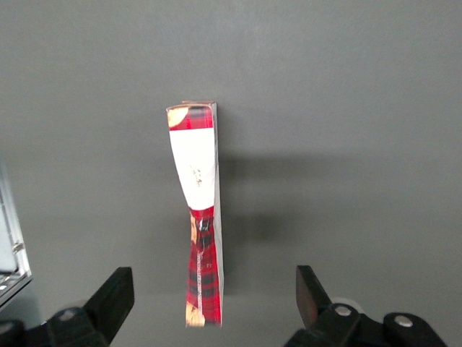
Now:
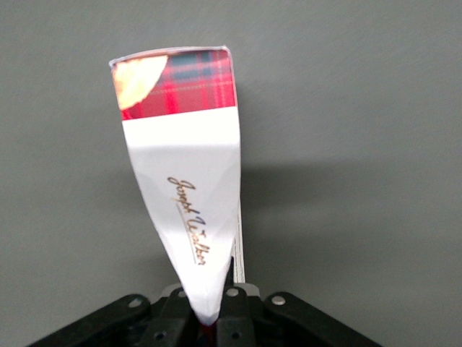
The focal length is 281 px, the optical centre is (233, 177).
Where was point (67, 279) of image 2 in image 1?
[129, 204]
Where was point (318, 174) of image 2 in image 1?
[283, 148]
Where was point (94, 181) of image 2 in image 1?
[150, 145]
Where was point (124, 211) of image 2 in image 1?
[166, 164]
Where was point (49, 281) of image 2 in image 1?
[119, 204]
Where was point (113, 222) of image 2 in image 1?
[159, 170]
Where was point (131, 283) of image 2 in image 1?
[168, 208]
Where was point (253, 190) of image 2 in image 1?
[243, 155]
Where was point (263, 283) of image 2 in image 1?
[247, 213]
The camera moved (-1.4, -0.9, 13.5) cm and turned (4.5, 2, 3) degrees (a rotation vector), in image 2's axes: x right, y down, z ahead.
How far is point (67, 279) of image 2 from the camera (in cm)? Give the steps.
Match in image 1: (129, 204)
Lens distortion: small
Corrected for the turn = (129, 204) rotated by (-4.5, -2, -3) degrees = (119, 233)
Parallax in x = 119 - 67 = 52 px
Pixels from centre = 119 - 233 = -114 px
Depth = (focal length * move right - pixels from centre * move ahead) / parallax = (281 * (-1.4) - (-114) * 13.5) / 52 = (-393.4 - (-1539)) / 52 = 1145.6 / 52 = 22.0 cm
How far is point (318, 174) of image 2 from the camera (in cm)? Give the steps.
Match in image 1: (283, 148)
Lens distortion: small
Corrected for the turn = (283, 148) rotated by (-4.5, -2, -3) degrees = (272, 168)
Parallax in x = 272 - 318 = -46 px
Pixels from centre = 272 - 233 = 39 px
Depth = (focal length * move right - pixels from centre * move ahead) / parallax = (281 * (-1.4) - 39 * 13.5) / (-46) = (-393.4 - 526.5) / (-46) = -919.9 / (-46) = 20.0 cm
